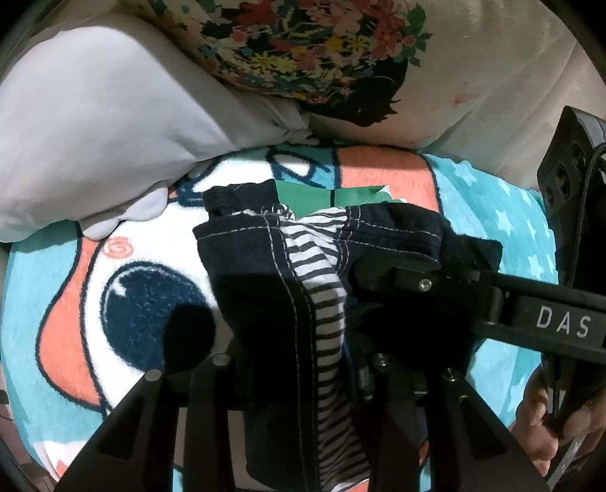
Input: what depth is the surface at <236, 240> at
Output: 8.4 cm
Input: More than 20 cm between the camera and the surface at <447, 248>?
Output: no
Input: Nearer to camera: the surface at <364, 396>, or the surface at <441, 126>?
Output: the surface at <364, 396>
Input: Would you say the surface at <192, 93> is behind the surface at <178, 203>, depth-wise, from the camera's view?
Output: no
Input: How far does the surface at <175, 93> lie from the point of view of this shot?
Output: 12.0 cm
